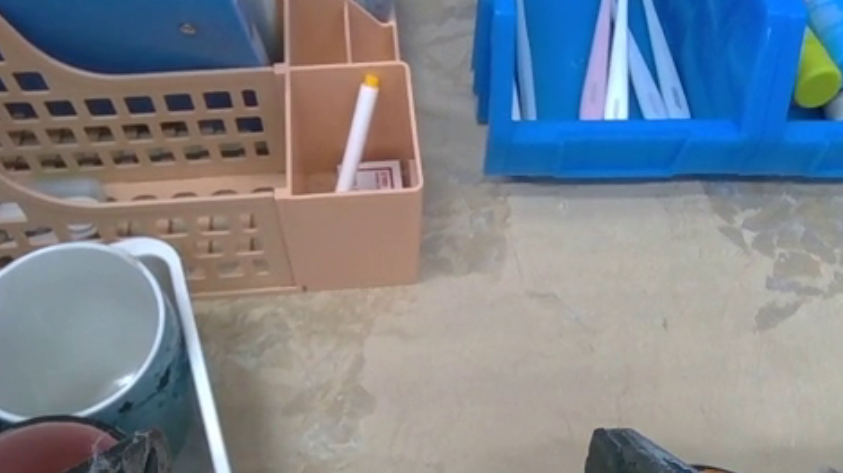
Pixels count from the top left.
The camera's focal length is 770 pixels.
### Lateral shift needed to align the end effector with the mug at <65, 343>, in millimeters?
Left: 154 mm

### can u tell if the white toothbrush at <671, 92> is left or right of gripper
Right

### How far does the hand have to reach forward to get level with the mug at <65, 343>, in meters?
Approx. 0.138 m

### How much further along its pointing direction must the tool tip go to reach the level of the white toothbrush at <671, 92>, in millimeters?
Approx. 362 mm

